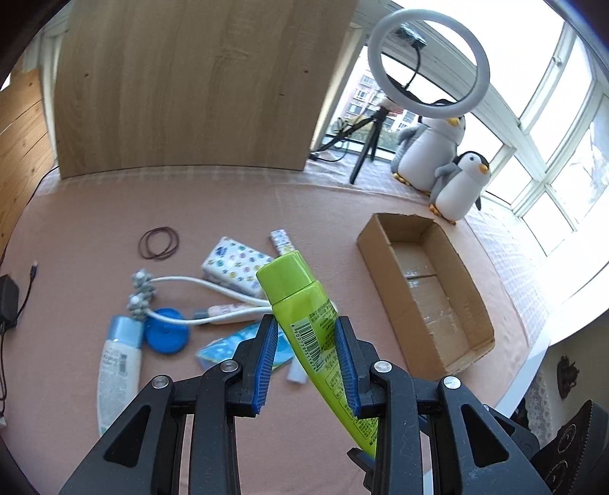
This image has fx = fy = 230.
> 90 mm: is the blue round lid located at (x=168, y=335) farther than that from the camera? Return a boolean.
True
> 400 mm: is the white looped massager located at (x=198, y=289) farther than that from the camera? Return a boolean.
False
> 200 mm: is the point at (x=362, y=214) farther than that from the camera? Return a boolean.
True
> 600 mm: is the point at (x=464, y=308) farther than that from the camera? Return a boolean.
False
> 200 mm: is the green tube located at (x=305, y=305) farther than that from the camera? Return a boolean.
False
